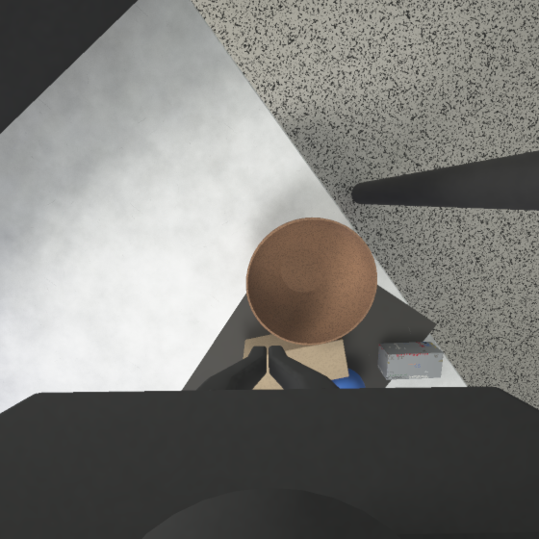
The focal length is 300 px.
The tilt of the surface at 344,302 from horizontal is 55 deg.
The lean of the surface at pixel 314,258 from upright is 89 deg.
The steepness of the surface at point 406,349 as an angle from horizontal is 88 deg.
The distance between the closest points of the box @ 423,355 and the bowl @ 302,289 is 0.092 m.
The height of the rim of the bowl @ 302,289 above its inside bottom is 0.074 m.
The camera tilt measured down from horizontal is 77 deg.
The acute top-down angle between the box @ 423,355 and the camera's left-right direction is 1 deg.
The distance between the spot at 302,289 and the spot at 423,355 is 0.199 m.
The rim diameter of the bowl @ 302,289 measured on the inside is 0.157 m.
